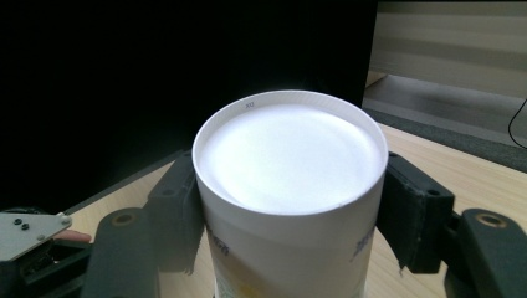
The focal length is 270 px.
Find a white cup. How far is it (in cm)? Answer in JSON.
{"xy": [288, 154], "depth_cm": 8.0}
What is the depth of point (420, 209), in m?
0.071
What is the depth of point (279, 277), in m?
0.073
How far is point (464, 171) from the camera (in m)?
0.366
